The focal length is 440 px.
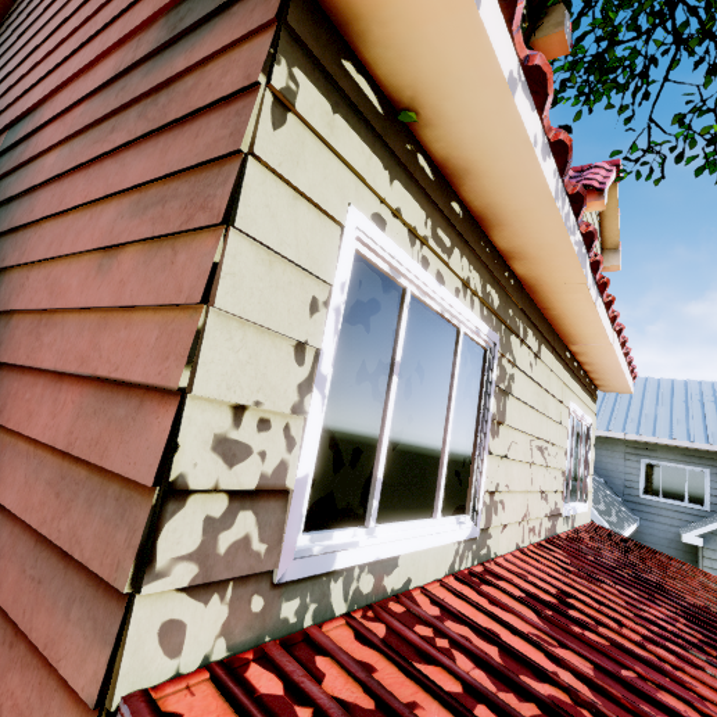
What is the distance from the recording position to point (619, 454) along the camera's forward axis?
58.5ft

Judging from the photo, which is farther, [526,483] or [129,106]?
[526,483]

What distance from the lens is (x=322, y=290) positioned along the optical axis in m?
1.64

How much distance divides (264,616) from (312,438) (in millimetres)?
577

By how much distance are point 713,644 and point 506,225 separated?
10.6ft

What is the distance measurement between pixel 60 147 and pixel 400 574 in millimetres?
2902

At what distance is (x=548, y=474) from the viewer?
4.90 m

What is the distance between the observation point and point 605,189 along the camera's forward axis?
19.5ft

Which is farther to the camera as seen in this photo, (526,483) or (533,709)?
(526,483)

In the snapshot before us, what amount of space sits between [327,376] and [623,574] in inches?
169

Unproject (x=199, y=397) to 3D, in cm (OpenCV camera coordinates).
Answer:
(-45, 10, 123)

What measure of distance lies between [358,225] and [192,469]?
3.67 feet

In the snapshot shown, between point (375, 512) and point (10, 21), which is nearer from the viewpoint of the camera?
point (375, 512)

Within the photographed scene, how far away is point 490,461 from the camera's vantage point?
332cm

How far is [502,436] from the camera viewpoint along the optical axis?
353 centimetres

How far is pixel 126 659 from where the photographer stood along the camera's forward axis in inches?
43.5

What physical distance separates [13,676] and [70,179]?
2.03m

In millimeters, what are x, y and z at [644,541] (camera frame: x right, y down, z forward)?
(10238, 6508, 16894)

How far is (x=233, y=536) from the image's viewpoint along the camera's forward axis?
136 cm

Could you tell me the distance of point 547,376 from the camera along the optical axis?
15.4 ft

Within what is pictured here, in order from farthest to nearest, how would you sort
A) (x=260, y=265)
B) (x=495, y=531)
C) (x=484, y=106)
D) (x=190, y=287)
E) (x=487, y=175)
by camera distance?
(x=495, y=531) > (x=487, y=175) > (x=484, y=106) > (x=260, y=265) > (x=190, y=287)

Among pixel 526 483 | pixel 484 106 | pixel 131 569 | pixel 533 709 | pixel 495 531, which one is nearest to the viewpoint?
pixel 131 569

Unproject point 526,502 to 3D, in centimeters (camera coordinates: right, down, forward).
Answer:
(151, 128, 417)
